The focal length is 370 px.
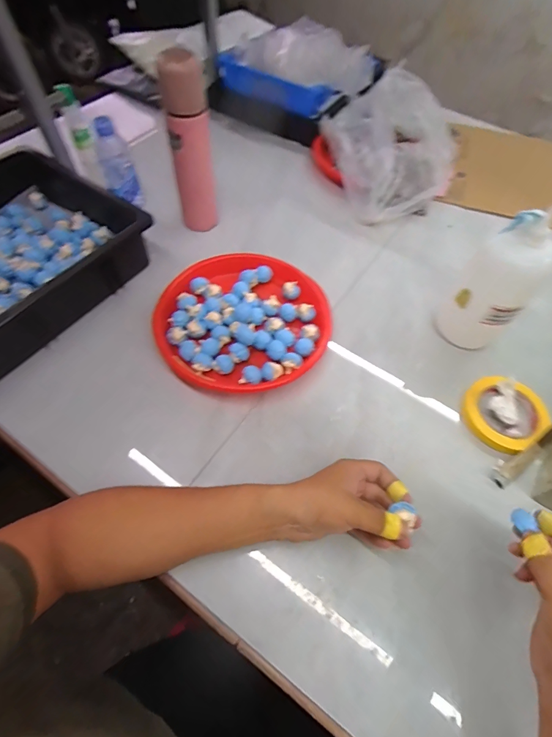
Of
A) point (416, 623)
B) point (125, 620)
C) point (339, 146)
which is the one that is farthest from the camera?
point (125, 620)

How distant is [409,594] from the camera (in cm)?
40.3

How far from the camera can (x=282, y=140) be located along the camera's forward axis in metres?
0.826

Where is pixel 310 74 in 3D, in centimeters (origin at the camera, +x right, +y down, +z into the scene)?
(7.2, -61.0, 76.9)

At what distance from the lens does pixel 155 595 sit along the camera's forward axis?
0.994 meters

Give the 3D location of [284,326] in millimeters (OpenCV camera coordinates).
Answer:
(12, -62, 549)

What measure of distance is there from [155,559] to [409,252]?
634 millimetres

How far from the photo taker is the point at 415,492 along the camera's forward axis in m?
0.456

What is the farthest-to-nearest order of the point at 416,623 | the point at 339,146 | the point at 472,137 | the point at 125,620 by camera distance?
the point at 125,620, the point at 472,137, the point at 339,146, the point at 416,623

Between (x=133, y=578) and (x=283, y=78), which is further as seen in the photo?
(x=283, y=78)

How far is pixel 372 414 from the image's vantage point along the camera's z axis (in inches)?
20.05

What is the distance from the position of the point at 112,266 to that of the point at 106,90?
70.9 centimetres

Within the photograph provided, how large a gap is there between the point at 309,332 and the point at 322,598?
33.3 cm

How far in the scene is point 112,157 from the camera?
0.627m

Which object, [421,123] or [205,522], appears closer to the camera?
[205,522]

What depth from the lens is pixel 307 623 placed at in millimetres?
384

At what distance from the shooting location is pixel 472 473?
0.472 metres

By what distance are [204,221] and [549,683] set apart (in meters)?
0.723

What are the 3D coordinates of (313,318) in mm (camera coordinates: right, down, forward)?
(58, -76, 571)

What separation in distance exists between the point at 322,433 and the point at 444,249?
0.443m

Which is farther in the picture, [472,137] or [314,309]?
[472,137]

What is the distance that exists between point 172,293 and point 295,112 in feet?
1.777

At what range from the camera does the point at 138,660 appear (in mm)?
507
